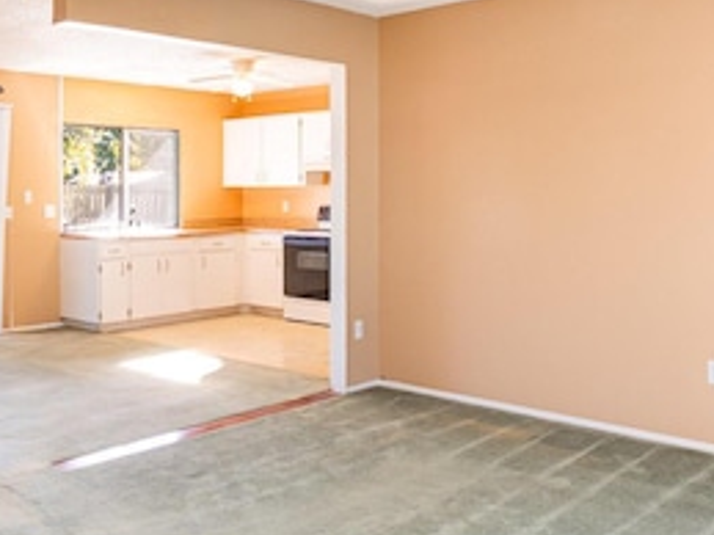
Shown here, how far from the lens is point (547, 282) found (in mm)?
5238

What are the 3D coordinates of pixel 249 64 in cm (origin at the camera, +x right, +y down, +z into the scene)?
(-97, -180, 716)

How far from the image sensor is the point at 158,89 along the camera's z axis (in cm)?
875

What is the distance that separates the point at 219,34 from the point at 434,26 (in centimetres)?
165

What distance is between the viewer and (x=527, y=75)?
5.21 m

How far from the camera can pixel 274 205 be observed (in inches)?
379

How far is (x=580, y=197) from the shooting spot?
16.7 ft

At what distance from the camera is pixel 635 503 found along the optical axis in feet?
12.9

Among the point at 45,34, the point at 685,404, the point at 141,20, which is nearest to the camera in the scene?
the point at 141,20

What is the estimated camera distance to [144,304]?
26.2 feet

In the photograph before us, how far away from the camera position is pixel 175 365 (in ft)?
20.7

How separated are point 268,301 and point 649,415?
4.83m

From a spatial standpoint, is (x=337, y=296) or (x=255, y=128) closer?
(x=337, y=296)

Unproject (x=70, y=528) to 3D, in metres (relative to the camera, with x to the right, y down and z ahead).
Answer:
(-1.17, 1.06, 3.22)

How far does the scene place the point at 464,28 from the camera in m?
5.43

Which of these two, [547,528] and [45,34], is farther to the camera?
[45,34]

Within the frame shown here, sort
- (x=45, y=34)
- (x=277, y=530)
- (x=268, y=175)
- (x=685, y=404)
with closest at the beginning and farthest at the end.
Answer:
1. (x=277, y=530)
2. (x=685, y=404)
3. (x=45, y=34)
4. (x=268, y=175)

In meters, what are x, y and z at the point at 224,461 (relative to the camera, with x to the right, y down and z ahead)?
(-0.68, 0.97, 4.13)

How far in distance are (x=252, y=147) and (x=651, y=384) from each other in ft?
18.1

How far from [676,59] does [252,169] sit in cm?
537

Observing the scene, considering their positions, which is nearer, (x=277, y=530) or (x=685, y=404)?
(x=277, y=530)

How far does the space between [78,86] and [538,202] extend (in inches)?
198

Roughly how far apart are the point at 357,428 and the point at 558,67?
7.92 ft
